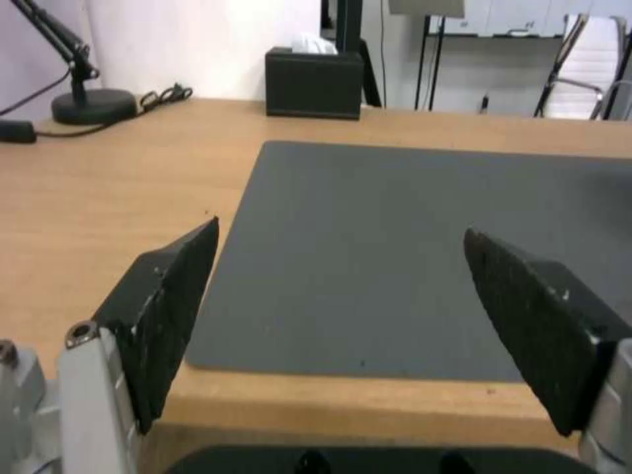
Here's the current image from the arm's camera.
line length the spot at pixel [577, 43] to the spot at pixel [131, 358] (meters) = 2.891
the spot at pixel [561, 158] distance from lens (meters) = 0.544
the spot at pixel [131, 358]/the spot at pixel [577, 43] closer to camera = spot at pixel [131, 358]
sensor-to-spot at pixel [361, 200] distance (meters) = 0.401
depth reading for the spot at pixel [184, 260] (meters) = 0.099
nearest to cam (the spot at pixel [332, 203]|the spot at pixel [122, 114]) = spot at pixel [332, 203]
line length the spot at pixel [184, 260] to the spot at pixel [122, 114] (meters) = 0.641
